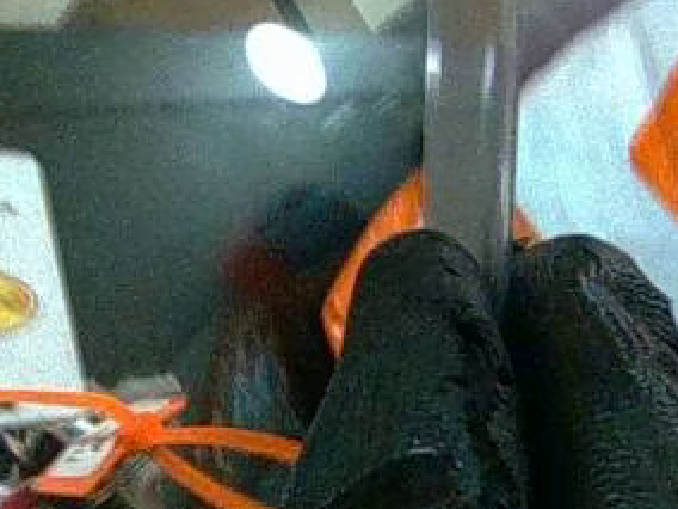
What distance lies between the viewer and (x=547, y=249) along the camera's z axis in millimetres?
90

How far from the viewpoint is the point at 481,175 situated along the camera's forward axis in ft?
0.324

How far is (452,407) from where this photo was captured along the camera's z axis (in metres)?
0.065

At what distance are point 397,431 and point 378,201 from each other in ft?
0.961

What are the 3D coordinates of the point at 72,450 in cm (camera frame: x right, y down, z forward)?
(-6.0, 4.4, 22.7)

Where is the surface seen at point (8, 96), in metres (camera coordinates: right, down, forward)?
(-0.093, -0.045, 0.279)

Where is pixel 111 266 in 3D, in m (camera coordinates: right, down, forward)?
(-0.062, 0.003, 0.269)

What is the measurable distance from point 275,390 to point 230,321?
24mm

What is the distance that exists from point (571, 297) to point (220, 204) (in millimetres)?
234

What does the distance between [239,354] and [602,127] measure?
121mm

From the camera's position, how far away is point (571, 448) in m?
0.066

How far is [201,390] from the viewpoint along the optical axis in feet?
0.880

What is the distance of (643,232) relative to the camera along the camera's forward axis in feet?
0.747

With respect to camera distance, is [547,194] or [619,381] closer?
[619,381]

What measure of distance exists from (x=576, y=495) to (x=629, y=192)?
182 mm

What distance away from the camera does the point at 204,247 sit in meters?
0.294

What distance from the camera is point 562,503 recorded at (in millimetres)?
64

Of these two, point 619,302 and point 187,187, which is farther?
point 187,187

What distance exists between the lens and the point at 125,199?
0.934ft

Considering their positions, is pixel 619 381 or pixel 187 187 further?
pixel 187 187

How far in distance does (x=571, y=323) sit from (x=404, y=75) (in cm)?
33.7
